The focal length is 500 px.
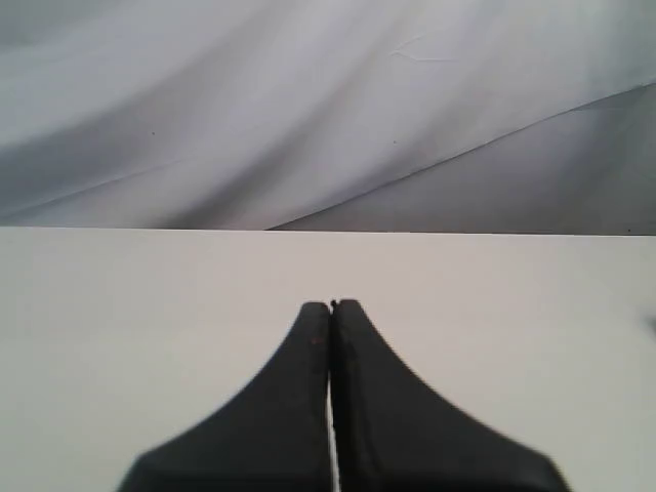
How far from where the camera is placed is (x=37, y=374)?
17.05 inches

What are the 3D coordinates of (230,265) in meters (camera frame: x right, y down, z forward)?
(-0.118, 0.052, 0.618)

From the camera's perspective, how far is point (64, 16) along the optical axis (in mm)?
804

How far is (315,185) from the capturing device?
37.52 inches

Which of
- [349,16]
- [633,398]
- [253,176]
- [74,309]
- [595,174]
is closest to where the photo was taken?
[633,398]

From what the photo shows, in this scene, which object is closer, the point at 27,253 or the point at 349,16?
the point at 27,253

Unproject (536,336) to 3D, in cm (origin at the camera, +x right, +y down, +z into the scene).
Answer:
(20.7, 11.2, 50.1)

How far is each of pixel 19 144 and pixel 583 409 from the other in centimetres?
88.5

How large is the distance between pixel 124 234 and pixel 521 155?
72.9 cm

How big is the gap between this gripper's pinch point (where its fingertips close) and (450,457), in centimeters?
6.4

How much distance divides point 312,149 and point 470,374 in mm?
568

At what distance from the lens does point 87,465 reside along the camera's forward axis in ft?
1.147

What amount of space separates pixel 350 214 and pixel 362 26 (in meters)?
0.346

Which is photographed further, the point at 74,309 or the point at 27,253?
the point at 27,253

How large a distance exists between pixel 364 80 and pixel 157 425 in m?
0.670

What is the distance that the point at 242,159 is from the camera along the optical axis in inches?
35.86

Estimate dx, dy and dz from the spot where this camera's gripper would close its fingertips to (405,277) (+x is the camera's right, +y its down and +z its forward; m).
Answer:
(0.093, 0.033, 0.484)

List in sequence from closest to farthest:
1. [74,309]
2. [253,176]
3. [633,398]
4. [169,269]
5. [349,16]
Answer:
1. [633,398]
2. [74,309]
3. [169,269]
4. [349,16]
5. [253,176]

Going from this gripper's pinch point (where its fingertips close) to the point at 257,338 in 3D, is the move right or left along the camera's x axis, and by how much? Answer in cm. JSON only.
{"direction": "left", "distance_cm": 6.7}

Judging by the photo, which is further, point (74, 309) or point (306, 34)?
point (306, 34)

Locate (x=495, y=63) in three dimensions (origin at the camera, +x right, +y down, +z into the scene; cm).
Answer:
(30.0, -28.4, 89.9)

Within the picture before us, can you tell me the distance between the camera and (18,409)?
39.6cm

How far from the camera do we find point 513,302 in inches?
22.02

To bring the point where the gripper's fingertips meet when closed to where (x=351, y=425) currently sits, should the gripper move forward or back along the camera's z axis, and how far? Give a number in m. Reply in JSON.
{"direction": "back", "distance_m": 0.041}

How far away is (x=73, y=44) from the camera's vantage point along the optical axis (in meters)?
0.814

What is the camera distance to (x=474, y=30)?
0.873 meters

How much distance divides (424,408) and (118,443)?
1.191ft
